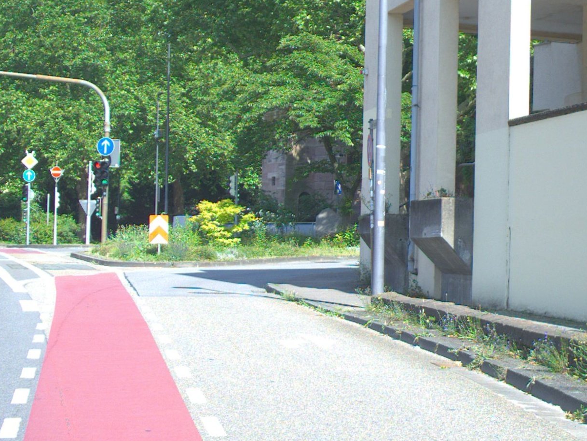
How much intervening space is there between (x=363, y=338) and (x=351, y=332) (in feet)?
2.49

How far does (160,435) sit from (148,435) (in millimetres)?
81

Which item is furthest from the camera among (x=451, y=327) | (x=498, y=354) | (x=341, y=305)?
(x=341, y=305)

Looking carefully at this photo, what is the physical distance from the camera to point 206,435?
37.4 feet

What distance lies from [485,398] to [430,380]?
1.44m

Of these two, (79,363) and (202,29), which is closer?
(79,363)

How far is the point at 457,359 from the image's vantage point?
57.7ft

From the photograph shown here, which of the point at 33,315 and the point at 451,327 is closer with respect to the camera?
the point at 451,327

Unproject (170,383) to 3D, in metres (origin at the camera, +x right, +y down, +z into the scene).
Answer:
(-1.10, 1.45, 14.80)

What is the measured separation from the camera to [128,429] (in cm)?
1177

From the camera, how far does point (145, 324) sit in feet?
72.0

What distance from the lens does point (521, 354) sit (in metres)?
16.4

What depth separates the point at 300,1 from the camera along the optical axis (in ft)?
210

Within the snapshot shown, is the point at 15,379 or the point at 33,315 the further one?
the point at 33,315

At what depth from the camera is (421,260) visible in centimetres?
2929

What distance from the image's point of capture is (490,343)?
18.1 metres

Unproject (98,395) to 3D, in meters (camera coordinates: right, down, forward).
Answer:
(-1.64, 1.46, 13.89)

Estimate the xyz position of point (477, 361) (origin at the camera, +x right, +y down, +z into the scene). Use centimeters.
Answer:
(189, 142, 1684)

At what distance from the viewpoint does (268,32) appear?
67428 millimetres

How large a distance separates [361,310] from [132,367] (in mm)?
8707

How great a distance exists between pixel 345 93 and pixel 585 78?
14537 millimetres

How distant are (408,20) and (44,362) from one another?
16.1 m

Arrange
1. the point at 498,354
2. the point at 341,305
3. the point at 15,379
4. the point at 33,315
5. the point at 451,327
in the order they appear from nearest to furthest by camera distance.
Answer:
the point at 15,379
the point at 498,354
the point at 451,327
the point at 33,315
the point at 341,305
